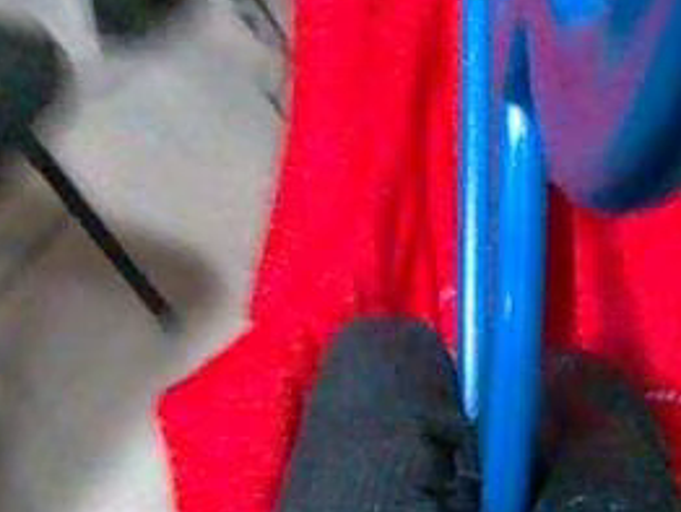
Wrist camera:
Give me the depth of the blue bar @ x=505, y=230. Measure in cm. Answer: 6.9
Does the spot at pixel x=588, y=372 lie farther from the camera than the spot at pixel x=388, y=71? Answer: no
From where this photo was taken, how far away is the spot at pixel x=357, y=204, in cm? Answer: 11.6
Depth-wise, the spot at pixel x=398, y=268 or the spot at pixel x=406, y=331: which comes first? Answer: spot at pixel x=406, y=331
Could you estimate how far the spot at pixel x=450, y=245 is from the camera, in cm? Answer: 11.1
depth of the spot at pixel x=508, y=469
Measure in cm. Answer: 6.8
